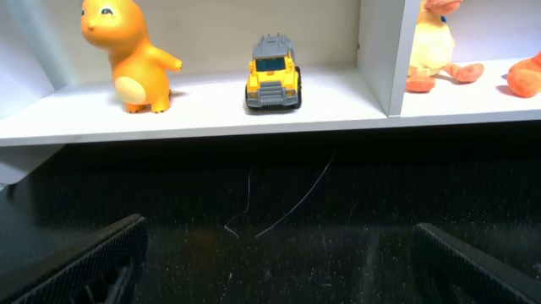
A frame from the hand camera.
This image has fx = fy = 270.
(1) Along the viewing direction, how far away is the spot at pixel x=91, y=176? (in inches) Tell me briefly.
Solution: Maybe 16.5 in.
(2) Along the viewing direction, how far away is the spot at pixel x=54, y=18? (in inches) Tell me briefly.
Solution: Maybe 17.7 in.
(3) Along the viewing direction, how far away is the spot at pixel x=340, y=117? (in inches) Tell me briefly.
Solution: Maybe 11.7 in.
